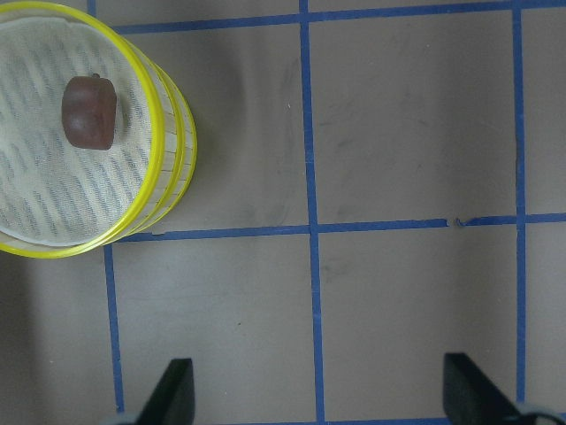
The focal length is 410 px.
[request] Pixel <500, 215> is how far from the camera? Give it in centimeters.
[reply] The depth is 46.7 cm.
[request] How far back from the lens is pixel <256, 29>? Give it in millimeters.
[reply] Roughly 460 mm.
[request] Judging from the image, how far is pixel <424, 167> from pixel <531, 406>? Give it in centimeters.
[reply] About 31.3 cm, straight-line.
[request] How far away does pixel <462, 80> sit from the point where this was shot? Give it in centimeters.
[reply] Pixel <462, 80> sits about 45.7 cm away.
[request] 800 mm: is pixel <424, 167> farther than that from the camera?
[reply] No
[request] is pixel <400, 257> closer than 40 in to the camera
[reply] Yes
